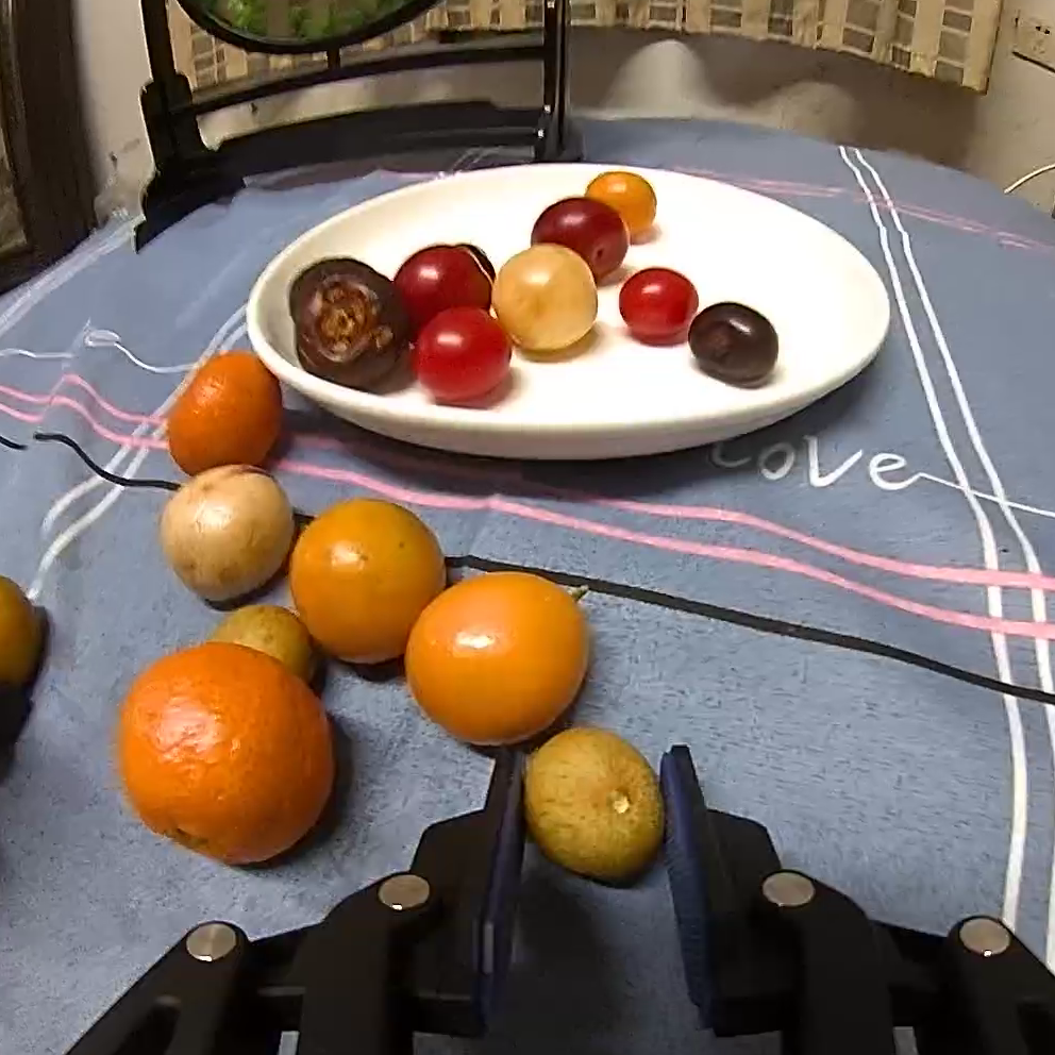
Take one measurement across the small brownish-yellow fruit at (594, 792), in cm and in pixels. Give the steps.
Actual span ~ 2.8 cm
Edges: (594, 726), (594, 881)
Span in pixels = 881 - 726 = 155 px
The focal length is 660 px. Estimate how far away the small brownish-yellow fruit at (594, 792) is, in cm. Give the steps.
Distance from the camera = focal length * actual span / span in pixels = 660 * 2.8 / 155 = 11.9 cm
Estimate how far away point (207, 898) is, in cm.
11.4
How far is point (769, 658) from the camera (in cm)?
14.6
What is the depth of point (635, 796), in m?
0.111
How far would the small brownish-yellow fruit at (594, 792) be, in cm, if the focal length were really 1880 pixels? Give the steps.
Distance from the camera = focal length * actual span / span in pixels = 1880 * 2.8 / 155 = 34.0 cm
